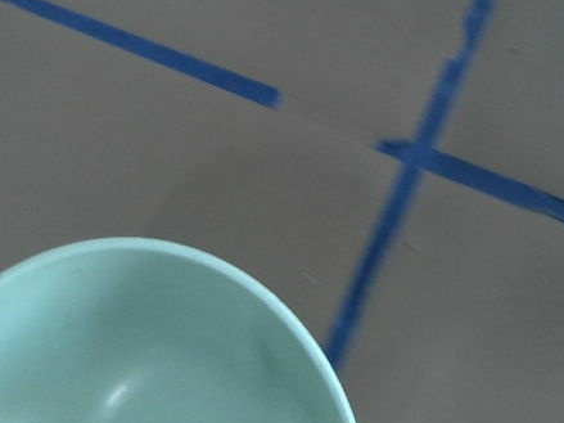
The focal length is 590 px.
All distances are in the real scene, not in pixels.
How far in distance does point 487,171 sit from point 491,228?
0.024 meters

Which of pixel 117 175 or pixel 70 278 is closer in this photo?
pixel 70 278

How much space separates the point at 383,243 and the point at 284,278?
0.153ft

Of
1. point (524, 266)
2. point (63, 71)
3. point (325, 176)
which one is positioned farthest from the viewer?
point (63, 71)

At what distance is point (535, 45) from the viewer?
0.244m

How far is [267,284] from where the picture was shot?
0.877 ft

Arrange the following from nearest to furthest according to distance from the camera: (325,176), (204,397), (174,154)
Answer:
1. (204,397)
2. (325,176)
3. (174,154)

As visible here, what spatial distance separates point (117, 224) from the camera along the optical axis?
0.299 metres

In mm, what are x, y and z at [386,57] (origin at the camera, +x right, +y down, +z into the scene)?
(48, -70, 266)

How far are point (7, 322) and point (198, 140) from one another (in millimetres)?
131

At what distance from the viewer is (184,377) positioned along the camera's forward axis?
210mm

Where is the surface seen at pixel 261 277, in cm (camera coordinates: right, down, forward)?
(-0.9, 2.9, 26.9)

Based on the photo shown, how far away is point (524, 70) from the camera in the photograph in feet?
0.799

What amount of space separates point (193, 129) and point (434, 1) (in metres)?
0.130

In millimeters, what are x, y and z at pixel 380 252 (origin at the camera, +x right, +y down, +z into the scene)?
(42, 17, 252)

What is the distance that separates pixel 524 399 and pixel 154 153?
7.83 inches

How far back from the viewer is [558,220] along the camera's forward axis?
0.755 ft

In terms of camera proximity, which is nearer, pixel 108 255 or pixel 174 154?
pixel 108 255

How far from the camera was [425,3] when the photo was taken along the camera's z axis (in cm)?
26.4

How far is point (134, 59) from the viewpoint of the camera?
31.4 centimetres

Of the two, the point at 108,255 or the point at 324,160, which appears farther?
the point at 324,160

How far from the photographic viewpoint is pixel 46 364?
201 mm

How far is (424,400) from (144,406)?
0.107 m
